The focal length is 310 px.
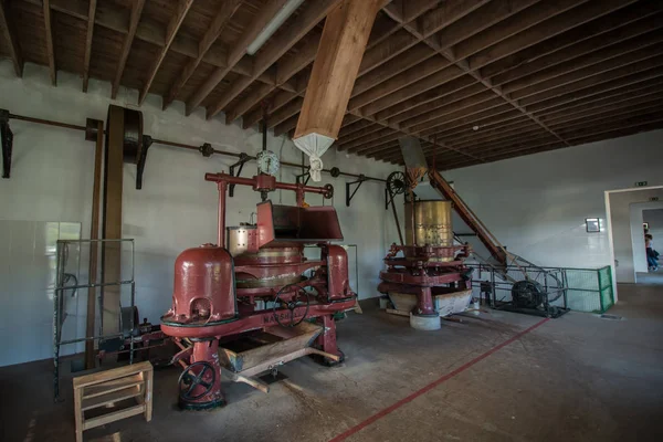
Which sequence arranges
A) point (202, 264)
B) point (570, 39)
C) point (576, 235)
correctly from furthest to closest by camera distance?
point (576, 235) > point (570, 39) > point (202, 264)

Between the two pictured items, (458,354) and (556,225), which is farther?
(556,225)

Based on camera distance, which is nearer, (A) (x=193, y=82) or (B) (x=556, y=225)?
(A) (x=193, y=82)

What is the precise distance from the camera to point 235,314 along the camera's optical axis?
9.83ft

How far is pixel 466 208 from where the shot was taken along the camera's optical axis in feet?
26.8

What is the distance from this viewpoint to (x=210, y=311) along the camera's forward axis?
2.89 meters

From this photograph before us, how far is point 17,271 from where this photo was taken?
389 cm

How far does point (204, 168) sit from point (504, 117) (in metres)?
5.57

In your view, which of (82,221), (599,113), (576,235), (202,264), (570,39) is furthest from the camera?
(576,235)

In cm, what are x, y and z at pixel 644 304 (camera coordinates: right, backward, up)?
(695, -691, -185)

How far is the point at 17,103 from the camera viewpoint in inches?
157

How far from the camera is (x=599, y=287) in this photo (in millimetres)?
6102

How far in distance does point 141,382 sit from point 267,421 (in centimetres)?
113

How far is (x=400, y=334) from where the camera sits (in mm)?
5125

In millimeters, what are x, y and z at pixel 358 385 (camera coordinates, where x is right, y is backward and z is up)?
(288, -3312, -1747)

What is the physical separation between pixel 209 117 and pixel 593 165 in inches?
330

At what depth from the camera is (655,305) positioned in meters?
6.75

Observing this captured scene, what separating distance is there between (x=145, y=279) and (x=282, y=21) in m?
4.04

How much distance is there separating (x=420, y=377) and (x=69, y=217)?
4.97 metres

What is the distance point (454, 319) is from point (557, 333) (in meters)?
1.57

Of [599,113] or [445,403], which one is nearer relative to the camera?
[445,403]

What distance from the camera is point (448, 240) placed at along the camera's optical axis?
6.53m

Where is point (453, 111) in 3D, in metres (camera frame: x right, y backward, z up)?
(2.13, -5.44, 1.92)
